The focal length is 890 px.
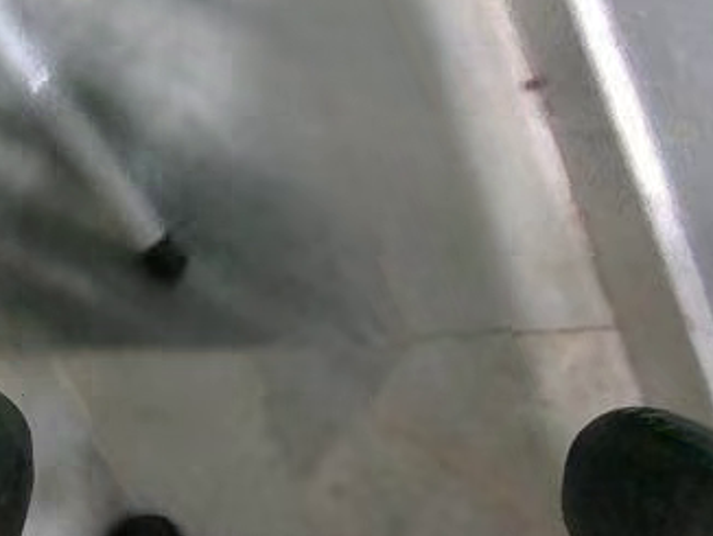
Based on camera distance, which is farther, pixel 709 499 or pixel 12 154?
pixel 12 154

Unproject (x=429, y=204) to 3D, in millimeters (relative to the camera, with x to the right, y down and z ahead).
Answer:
(55, -48, 723)

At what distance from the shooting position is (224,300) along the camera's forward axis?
66.4 cm

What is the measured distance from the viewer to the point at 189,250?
2.187 ft

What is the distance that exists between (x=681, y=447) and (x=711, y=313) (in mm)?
636

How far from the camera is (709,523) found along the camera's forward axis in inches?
3.16

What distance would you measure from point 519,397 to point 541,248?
0.394 ft

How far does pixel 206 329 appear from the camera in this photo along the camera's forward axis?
0.66 metres

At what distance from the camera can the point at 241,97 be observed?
27.78 inches

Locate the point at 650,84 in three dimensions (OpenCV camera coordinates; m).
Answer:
(0.205, -0.128, 0.680)

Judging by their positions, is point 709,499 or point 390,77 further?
point 390,77

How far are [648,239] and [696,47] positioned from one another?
150 millimetres

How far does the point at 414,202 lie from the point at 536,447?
212 millimetres

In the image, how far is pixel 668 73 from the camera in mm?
661

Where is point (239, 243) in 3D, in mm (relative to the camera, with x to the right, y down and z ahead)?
(-90, -18, 677)

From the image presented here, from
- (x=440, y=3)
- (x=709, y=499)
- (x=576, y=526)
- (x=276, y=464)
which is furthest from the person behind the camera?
(x=440, y=3)

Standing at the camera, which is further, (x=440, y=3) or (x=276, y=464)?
(x=440, y=3)

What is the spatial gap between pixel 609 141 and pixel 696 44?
11.2 centimetres

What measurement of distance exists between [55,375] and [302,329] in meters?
0.19

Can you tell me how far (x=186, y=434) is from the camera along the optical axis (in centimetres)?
63.6

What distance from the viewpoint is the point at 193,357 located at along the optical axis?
0.65m

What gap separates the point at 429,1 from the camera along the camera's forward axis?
76.8 centimetres

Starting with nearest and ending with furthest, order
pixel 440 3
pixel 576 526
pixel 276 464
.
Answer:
pixel 576 526 → pixel 276 464 → pixel 440 3
